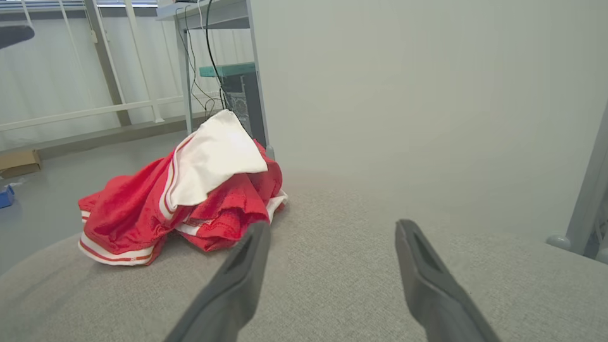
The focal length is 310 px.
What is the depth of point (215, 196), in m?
0.331
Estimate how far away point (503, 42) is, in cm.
52.2
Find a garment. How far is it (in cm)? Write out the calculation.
Location: (205, 190)
Opposite edges: (95, 260), (264, 154)
Size in pixels = √((264 − 95)² + (260 − 154)²) = 199 px
True size ≈ 20.4 cm
Depth = focal length × true size ÷ size in pixels = 310 × 20.4 ÷ 199 = 31.8 cm
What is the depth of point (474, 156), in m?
0.628
